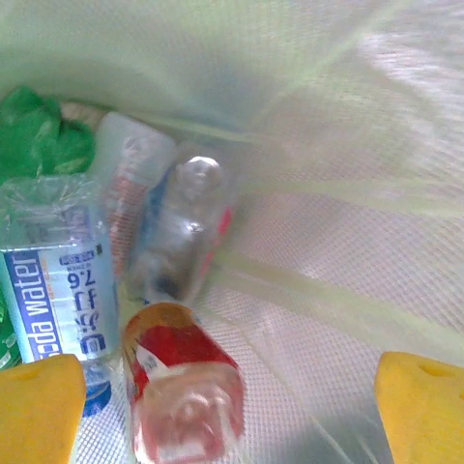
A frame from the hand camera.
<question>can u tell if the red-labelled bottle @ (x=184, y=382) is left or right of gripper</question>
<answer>left</answer>
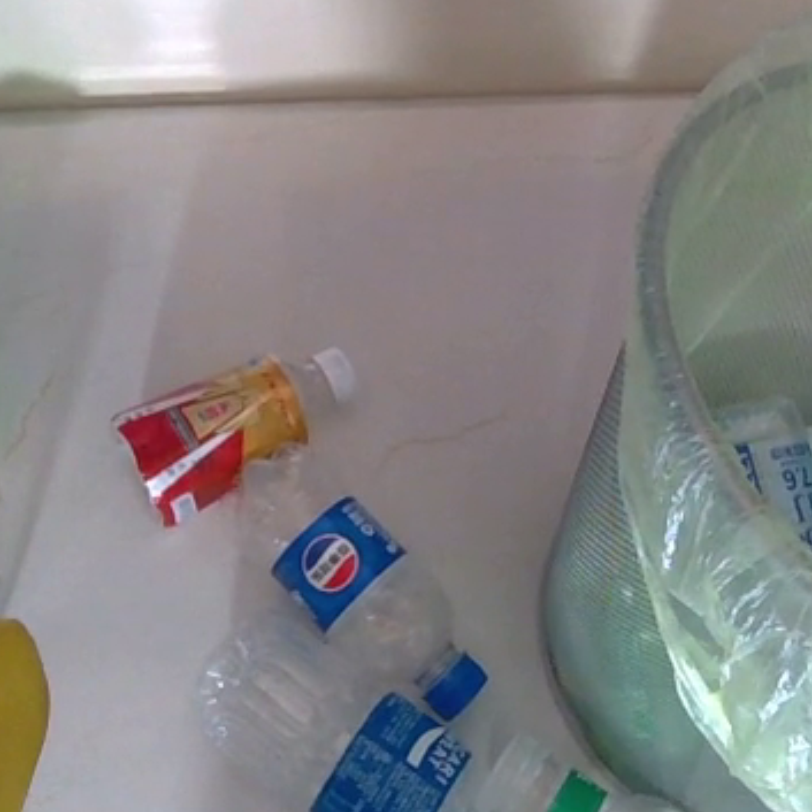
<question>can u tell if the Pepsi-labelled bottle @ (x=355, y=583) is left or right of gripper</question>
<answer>left</answer>
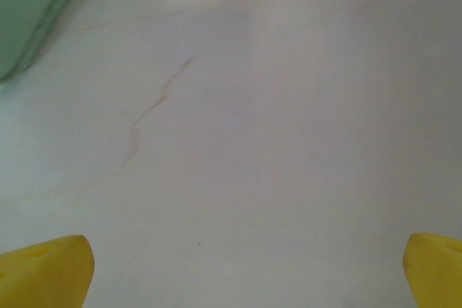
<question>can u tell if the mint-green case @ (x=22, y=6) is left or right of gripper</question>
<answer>left</answer>
